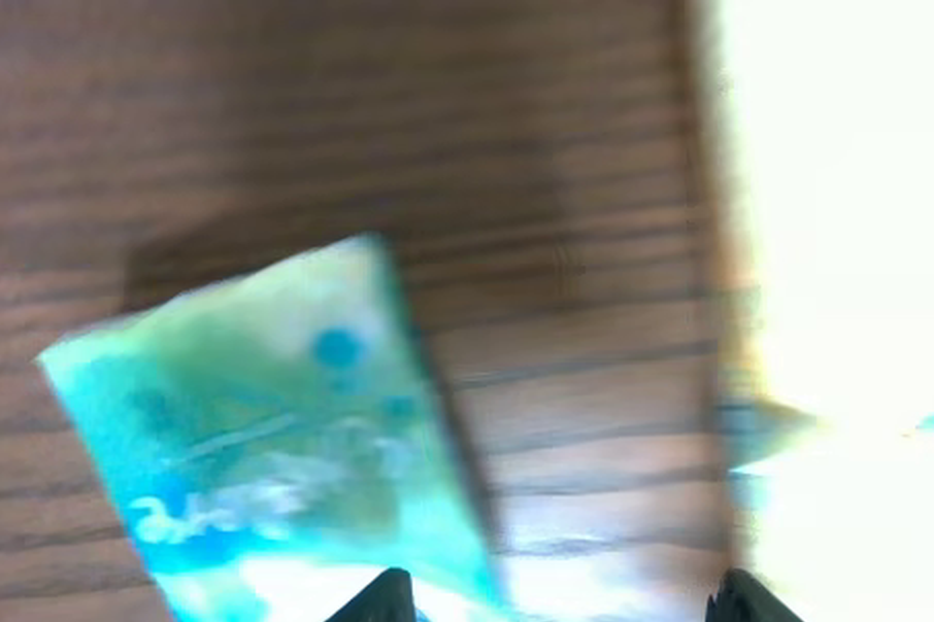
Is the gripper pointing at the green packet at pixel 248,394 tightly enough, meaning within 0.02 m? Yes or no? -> No
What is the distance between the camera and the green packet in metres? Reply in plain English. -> I'd estimate 0.100 m.
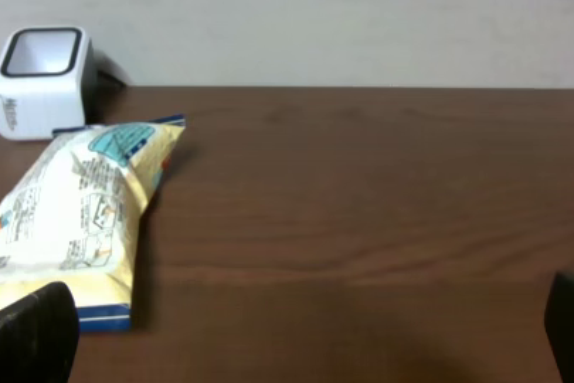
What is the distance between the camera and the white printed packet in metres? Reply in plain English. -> I'd estimate 0.302 m.
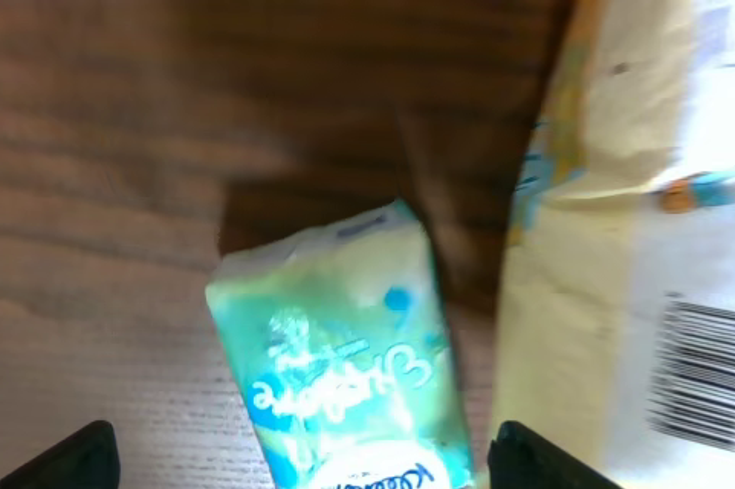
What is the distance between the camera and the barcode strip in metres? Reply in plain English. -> I'd estimate 0.090 m.
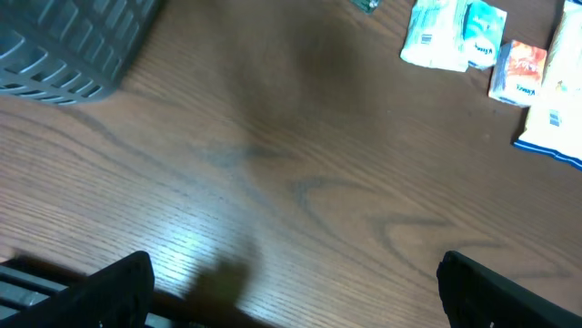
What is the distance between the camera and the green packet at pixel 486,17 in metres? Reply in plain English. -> I'd estimate 0.365 m.
